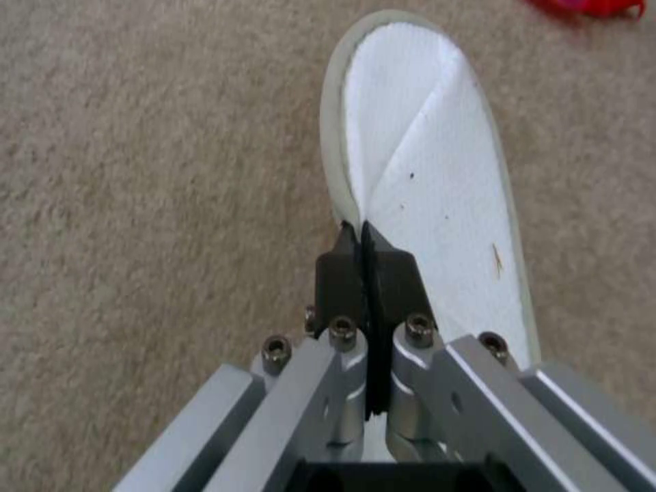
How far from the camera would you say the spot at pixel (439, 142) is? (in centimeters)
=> Close to 16.5 cm.
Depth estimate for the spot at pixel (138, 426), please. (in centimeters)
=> I'd estimate 13.4 cm.
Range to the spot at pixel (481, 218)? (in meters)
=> Its depth is about 0.165 m.
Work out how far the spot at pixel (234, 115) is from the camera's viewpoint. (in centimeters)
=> Close to 19.7 cm.
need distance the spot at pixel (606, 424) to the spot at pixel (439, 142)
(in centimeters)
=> Around 12.0 cm.
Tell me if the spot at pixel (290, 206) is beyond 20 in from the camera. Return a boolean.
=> False
